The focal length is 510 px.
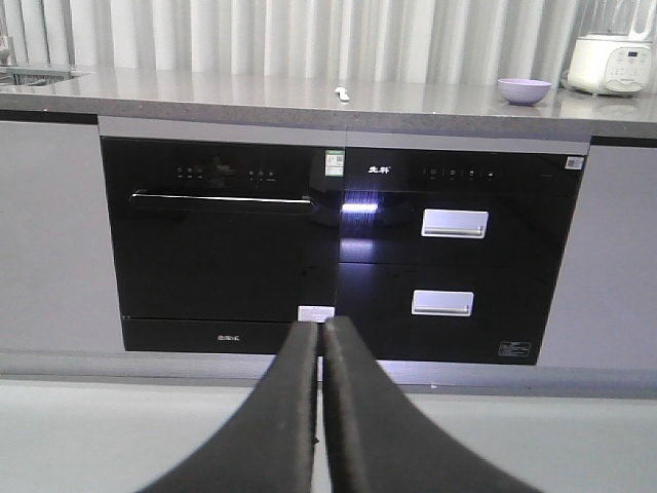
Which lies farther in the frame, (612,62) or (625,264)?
(612,62)

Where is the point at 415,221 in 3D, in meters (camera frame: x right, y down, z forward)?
(0.250, -0.008, 1.283)

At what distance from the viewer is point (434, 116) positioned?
1173 millimetres

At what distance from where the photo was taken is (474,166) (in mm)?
1229

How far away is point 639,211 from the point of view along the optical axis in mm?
1267

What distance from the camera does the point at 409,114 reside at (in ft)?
3.843

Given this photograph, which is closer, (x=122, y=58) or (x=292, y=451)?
(x=292, y=451)

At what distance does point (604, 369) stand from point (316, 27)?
1365 millimetres

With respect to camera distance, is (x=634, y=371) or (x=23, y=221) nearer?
(x=23, y=221)

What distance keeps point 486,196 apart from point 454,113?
22.7cm

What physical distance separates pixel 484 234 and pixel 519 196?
0.416ft

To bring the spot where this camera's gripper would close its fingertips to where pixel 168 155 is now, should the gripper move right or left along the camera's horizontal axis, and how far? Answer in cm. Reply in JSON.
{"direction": "left", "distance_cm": 34.9}

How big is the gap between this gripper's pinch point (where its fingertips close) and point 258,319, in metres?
1.298

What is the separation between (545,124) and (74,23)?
1.476 metres

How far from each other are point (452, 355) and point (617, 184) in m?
0.617

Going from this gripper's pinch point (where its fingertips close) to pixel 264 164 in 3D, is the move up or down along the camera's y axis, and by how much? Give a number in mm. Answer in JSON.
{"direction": "up", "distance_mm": 174}

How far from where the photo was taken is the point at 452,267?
4.376ft

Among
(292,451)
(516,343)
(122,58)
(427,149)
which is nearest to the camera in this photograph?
(292,451)

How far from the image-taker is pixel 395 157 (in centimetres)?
121.8

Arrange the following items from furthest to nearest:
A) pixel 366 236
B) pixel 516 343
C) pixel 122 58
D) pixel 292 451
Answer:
1. pixel 122 58
2. pixel 516 343
3. pixel 366 236
4. pixel 292 451

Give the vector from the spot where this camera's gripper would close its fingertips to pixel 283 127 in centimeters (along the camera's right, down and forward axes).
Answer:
(-7.6, -25.6, 106.7)

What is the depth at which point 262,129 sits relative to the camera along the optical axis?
1.189 m

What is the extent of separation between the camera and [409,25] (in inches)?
67.17

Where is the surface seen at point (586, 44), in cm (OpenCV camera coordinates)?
(83.6, -55.7, 158.6)

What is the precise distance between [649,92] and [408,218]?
1.064 m

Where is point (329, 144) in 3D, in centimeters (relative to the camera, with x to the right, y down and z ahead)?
(3.0, -19.0, 120.3)

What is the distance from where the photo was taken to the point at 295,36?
5.728ft
